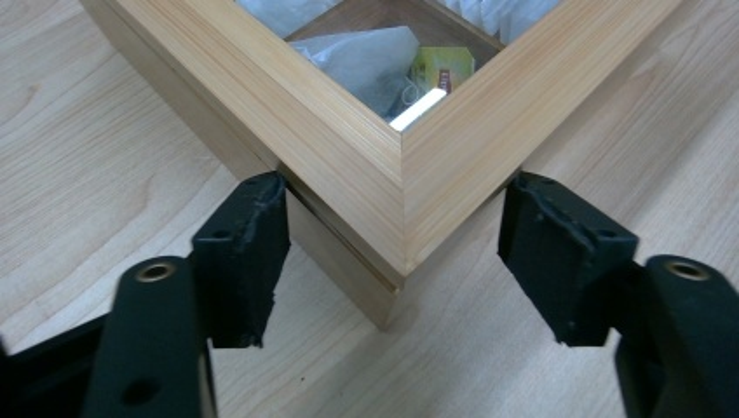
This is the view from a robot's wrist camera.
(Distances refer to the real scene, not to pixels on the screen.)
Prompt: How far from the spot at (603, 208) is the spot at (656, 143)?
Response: 2.0 inches

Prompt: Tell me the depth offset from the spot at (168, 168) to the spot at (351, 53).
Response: -2.5 inches

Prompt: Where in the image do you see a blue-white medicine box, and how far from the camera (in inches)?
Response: I don't see a blue-white medicine box.

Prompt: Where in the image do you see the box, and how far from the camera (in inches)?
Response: (349, 148), 3.9 inches

